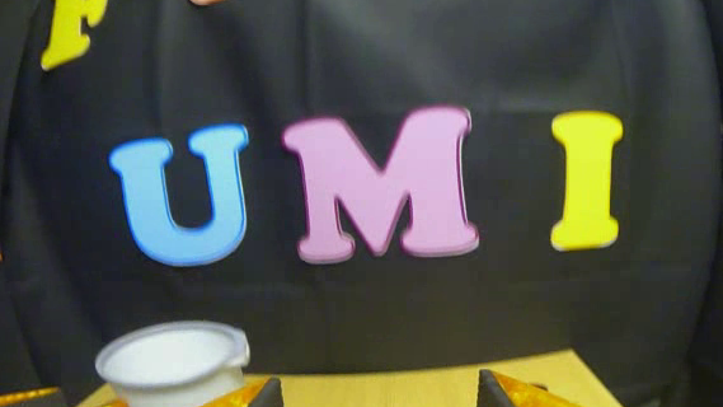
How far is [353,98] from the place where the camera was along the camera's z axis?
1.693 ft

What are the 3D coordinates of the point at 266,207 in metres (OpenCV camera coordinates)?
(-0.132, 0.006, 0.554)

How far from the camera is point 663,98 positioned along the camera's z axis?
1.567 ft

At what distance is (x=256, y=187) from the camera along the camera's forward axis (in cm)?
55.0

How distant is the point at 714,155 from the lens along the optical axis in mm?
474

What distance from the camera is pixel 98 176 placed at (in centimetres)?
56.0

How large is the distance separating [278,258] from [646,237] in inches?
22.18

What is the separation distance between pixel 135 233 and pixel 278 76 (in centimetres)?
35.1

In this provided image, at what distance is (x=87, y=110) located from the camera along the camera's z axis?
54.3 cm

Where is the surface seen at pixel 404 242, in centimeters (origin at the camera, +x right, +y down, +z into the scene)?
(5.9, 5.9, 54.7)

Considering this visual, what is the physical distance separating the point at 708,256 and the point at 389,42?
2.147ft

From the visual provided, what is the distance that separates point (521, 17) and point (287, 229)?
47.3 centimetres

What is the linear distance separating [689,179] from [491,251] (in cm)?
36.3

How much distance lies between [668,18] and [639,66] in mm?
126

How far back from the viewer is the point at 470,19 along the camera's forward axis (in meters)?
0.490

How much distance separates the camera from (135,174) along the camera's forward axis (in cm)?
55.4

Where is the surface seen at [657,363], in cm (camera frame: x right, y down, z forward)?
(55.2, 33.0, 55.6)

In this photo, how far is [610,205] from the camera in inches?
20.59
